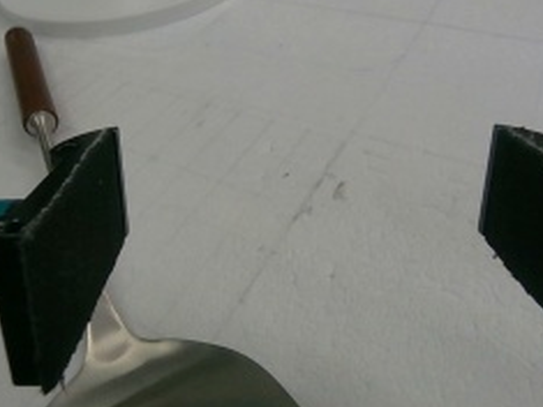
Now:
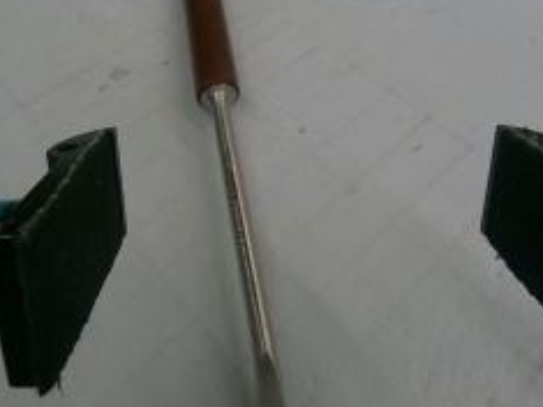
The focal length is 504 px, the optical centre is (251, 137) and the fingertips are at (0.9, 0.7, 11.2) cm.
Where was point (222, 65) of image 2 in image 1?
[42, 101]
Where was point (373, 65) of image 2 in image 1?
[166, 85]
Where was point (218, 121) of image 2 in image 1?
[43, 138]
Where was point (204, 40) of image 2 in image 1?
[27, 90]
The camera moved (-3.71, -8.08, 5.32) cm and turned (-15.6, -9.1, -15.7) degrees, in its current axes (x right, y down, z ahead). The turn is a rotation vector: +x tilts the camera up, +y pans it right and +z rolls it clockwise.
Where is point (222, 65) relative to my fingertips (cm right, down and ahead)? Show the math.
In image 1: (42, 101)
Lens distortion: small
Corrected for the turn = (42, 101) rotated by (15.6, 9.1, 15.7) degrees = (155, -83)
Parallax in y = -83 - 65 = -148 px
Pixels from centre = -83 - 137 = -220 px
Depth = (focal length * move down - pixels from centre * move ahead) / parallax = (504 * (-8.08) - (-220) * 5.32) / (-148) = (-4072.32 - (-1170.4)) / (-148) = -2901.92 / (-148) = 19.6 cm
Right of the camera = (x - centre x) * depth / focal length = (222 - 251) * 19.6 / 504 = -1.1 cm
Down from the camera = (y - centre y) * depth / focal length = (65 - 137) * 19.6 / 504 = -2.8 cm
Offset = (right, down, depth) - fingertips = (-1.1, -2.8, 19.6) - (0.9, 0.7, 11.2) = (-2.0, -3.5, 8.4) cm
Between the fingers? no
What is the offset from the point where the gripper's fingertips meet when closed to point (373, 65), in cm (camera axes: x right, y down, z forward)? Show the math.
In image 1: (166, 85)
Lens distortion: small
Corrected for the turn = (166, 85) rotated by (15.6, 9.1, 15.7) degrees = (281, -70)
Parallax in y = -70 - 65 = -135 px
Pixels from centre = -70 - 137 = -207 px
Depth = (focal length * move down - pixels from centre * move ahead) / parallax = (504 * (-8.08) - (-207) * 5.32) / (-135) = (-4072.32 - (-1101.24)) / (-135) = -2971.08 / (-135) = 22.0 cm
Right of the camera = (x - centre x) * depth / focal length = (373 - 251) * 22.0 / 504 = 5.3 cm
Down from the camera = (y - centre y) * depth / focal length = (65 - 137) * 22.0 / 504 = -3.1 cm
Offset = (right, down, depth) - fingertips = (5.3, -3.1, 22.0) - (0.9, 0.7, 11.2) = (4.4, -3.8, 10.8) cm
Between the fingers? no
